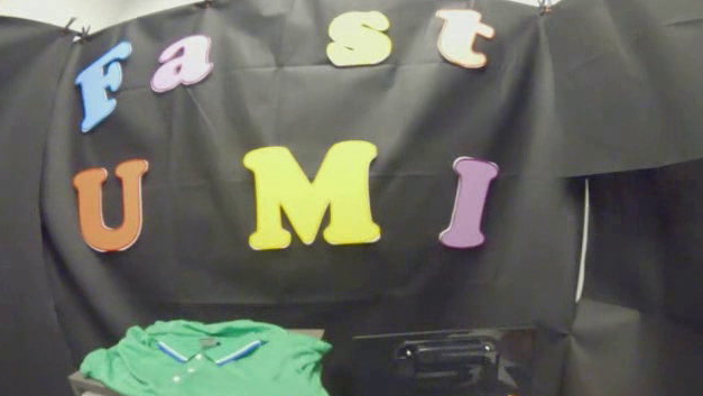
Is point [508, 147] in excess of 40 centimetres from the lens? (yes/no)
Yes.

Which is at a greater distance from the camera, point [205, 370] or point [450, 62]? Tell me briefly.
That's point [450, 62].

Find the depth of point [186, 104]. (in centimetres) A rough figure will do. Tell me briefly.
Its depth is about 102 centimetres.

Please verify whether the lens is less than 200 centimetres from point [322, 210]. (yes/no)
Yes.

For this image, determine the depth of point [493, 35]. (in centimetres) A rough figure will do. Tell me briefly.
Roughly 103 centimetres from the viewpoint.

